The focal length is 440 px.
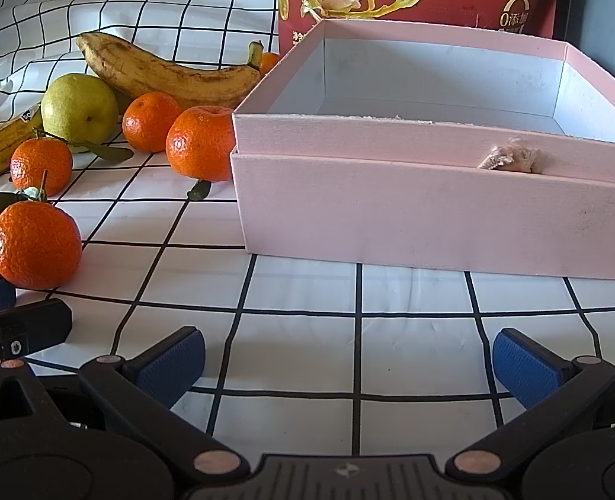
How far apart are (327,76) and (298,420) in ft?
0.842

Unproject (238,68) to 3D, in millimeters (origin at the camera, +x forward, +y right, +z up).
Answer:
(322, -56, 141)

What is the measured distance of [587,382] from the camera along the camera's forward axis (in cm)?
7.1

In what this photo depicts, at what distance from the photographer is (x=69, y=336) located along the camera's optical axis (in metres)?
0.162

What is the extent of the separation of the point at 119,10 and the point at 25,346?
0.392 meters

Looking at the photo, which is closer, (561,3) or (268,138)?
(268,138)

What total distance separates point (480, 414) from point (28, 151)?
0.909 ft

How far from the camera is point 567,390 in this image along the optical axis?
0.229ft

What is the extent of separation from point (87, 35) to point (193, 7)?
0.544 feet

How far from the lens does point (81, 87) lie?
262 mm

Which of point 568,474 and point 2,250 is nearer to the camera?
point 568,474

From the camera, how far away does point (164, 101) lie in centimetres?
26.8

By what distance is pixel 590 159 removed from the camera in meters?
0.137

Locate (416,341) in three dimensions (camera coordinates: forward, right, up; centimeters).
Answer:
(15.5, 3.9, -3.4)

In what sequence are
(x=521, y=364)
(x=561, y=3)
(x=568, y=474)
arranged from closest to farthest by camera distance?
(x=568, y=474)
(x=521, y=364)
(x=561, y=3)

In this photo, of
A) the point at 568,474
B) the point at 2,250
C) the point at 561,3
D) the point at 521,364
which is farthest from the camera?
the point at 561,3

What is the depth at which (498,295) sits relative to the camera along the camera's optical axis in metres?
0.168

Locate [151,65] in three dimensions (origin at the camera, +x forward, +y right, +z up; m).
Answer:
(0.281, -0.114, 0.129)

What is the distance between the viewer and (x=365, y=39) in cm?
29.6

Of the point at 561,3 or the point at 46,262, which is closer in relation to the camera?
the point at 46,262

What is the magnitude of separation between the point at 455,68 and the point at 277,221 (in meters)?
0.202

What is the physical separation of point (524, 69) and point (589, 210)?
0.605ft

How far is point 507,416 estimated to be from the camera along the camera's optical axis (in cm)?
12.6
